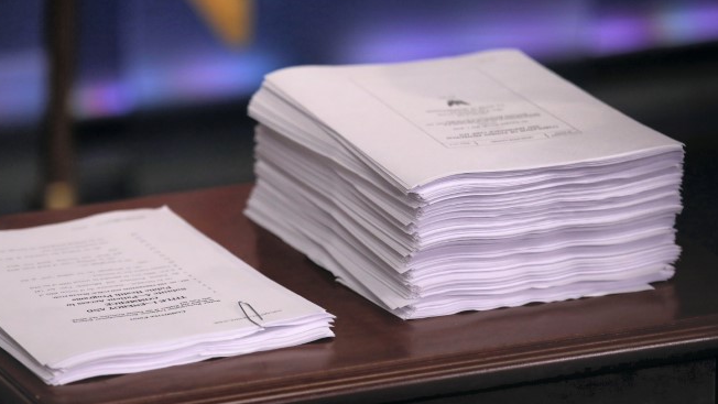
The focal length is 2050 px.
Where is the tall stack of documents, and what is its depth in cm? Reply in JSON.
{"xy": [464, 182], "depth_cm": 141.8}
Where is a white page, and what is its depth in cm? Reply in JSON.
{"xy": [108, 287], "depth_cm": 143.0}
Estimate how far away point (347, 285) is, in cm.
149.5
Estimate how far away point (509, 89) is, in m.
1.597
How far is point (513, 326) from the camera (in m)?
1.403
